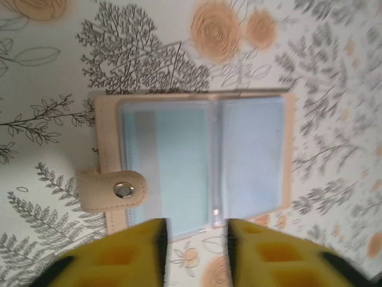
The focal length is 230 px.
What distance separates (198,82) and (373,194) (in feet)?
0.945

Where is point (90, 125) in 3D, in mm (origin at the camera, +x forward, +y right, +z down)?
(134, -59, -10)

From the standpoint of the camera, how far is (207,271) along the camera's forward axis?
18.9cm

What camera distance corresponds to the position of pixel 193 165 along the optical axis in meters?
0.160

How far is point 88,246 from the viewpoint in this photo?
67 millimetres

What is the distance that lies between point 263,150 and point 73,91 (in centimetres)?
14.2

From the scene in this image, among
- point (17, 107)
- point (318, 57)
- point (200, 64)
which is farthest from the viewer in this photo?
point (318, 57)

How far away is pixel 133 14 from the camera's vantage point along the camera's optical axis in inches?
5.36

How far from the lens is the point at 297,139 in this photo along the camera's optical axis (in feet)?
0.709

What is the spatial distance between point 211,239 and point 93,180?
0.112 metres

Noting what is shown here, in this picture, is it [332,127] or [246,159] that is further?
[332,127]

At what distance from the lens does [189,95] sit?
0.159m

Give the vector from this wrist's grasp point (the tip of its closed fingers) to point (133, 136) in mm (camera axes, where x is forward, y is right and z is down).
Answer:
(46, -38, -39)

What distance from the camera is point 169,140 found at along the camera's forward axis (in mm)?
149

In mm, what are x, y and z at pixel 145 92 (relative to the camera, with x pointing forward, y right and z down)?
(146, -30, -33)

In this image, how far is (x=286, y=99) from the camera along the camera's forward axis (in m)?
0.203

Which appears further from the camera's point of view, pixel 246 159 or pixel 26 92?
pixel 246 159

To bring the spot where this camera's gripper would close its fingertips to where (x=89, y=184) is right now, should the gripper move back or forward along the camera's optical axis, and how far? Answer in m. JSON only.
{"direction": "forward", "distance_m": 0.025}

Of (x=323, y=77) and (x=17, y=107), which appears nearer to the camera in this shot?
(x=17, y=107)

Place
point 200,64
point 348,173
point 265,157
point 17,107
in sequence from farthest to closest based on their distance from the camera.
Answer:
point 348,173, point 265,157, point 200,64, point 17,107

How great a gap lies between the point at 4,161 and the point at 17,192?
0.018m

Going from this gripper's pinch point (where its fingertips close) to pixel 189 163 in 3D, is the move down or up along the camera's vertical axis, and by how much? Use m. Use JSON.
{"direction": "up", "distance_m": 0.021}

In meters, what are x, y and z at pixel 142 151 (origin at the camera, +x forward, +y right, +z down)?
(0.144, -0.031, 0.005)

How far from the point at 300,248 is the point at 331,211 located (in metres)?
0.236

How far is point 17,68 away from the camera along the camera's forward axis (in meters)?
0.115

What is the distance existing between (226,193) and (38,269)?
12.7cm

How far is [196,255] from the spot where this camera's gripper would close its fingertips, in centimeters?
10.3
